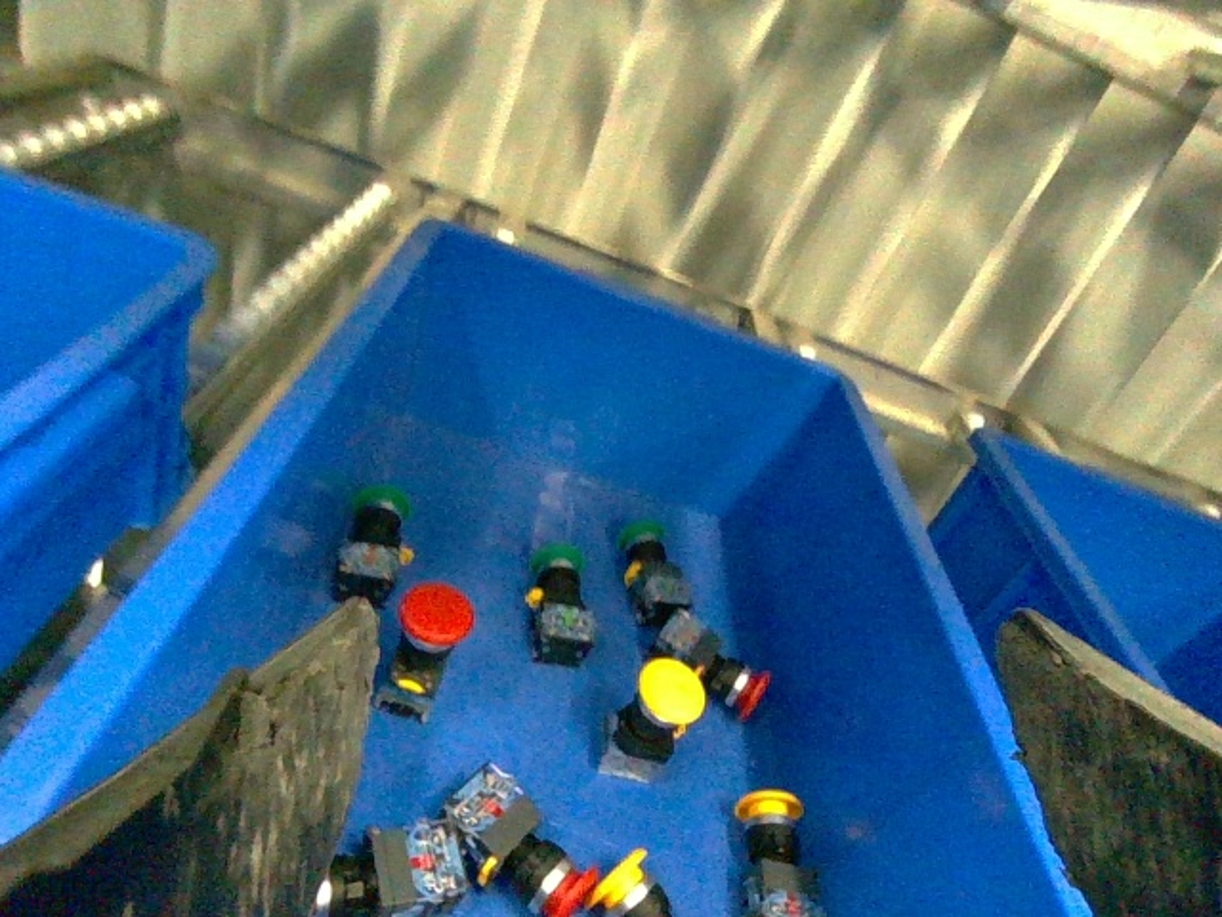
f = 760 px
Q: What's the camera's distance to the yellow button at (673, 692)? Report lengths in m. A rough figure will do. Tell me briefly.
A: 0.43m.
Q: Does the red button at (434, 612) have a width larger than 0.02m? Answer yes or no.
A: Yes
Q: The yellow button at (673, 692) — how wide is it in reality? Report lengths in m. A rough figure will do. Tell me briefly.
A: My estimate is 0.04m.
Q: What depth would a depth sensor at the camera report for the red button at (434, 612)? Report lengths in m. A rough figure will do. Tell me briefly.
A: Close to 0.41m.
Q: From where this photo was taken, how far away is the blue box at (541, 402)? Report lengths in m. A rough figure will do. Tell me briefly.
A: Approximately 0.63m.
Q: Straight-line distance, the red button at (434, 612) to the yellow button at (673, 692)? Report lengths in m. A rough figure will do. Tell me briefly.
A: 0.14m
